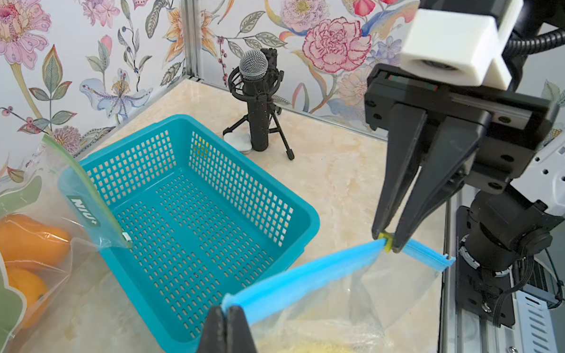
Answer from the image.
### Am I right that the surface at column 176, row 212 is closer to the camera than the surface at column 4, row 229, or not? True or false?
False

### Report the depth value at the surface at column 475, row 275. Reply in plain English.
The surface at column 475, row 275 appears at a camera distance of 56.0 cm.

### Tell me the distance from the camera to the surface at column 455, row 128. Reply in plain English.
Along the camera's viewing axis, the surface at column 455, row 128 is 20.0 cm out.

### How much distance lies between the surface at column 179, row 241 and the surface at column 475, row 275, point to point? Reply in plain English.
The estimated distance from the surface at column 475, row 275 to the surface at column 179, row 241 is 46.3 cm.

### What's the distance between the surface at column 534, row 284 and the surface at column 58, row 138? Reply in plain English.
From the surface at column 534, row 284 to the surface at column 58, row 138 it is 87.6 cm.

